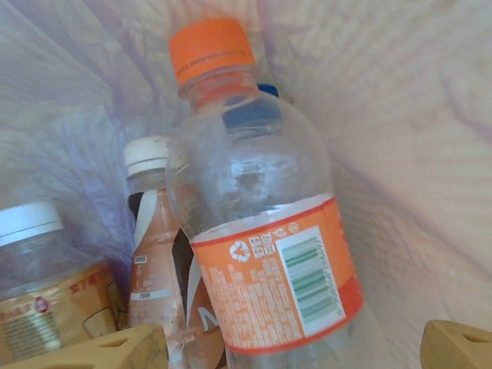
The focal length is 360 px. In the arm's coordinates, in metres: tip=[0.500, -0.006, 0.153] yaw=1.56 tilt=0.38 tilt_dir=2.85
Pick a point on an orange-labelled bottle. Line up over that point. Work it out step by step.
Orange-labelled bottle: at (268, 261)
Spot straight below the gripper: (286, 309)
Gap right in the picture ≈ -0.006 m
Gap up in the picture ≈ 0.016 m
Picture right, in the arm's axes = (cos(yaw), sin(yaw)) = (cos(1.56), sin(1.56)) = (0.011, 1.000)
Picture up, in the arm's axes = (-sin(yaw), cos(yaw)) = (-1.000, 0.011)
Move = gap right × picture right + gap up × picture up = -0.006 × (0.011, 1.000) + 0.016 × (-1.000, 0.011) = (-0.016, -0.006) m
New position = tip + move = (0.500, -0.006) + (-0.016, -0.006) = (0.484, -0.012) m
Distance to move = √((-0.016)² + (-0.006)²) = 0.017 m
Lined up before moving (within 0.02 m)? 0.017 < 0.02, so yes
